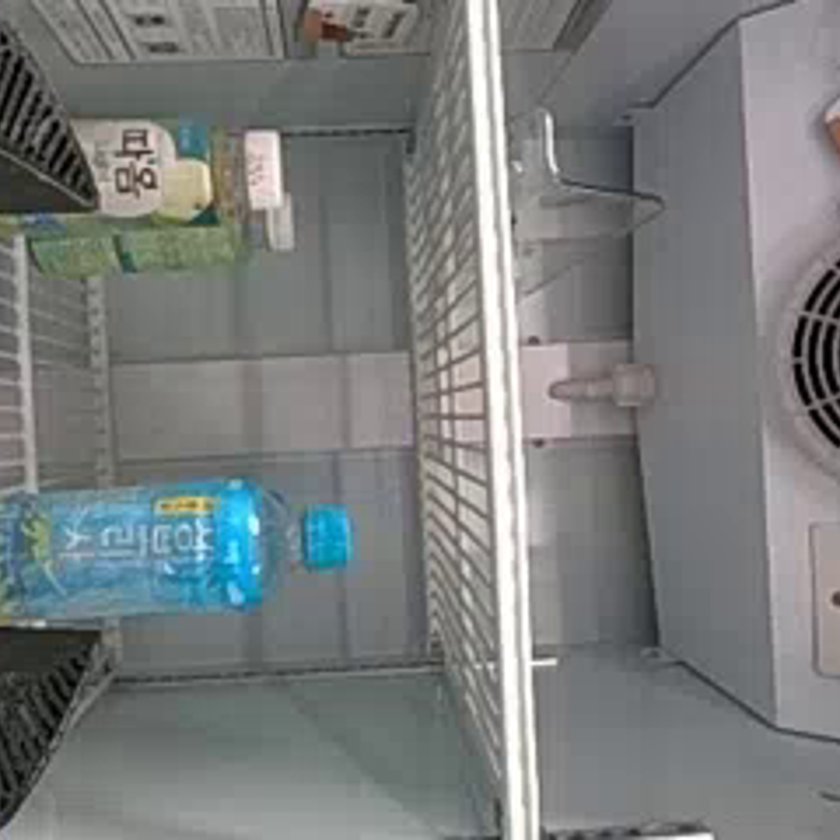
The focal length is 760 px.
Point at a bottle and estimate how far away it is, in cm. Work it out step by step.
Location: (166, 551)
Edge pixels: (128, 489), (135, 615)
Span in pixels = √((135 − 128)² + (615 − 489)²) = 126 px
Physical span ≈ 6.1 cm
Distance from the camera = focal length × physical span ÷ span in pixels = 760 × 6.1 ÷ 126 = 36.8 cm
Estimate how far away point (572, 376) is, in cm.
66.8
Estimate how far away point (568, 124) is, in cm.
65.5
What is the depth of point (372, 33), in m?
0.480
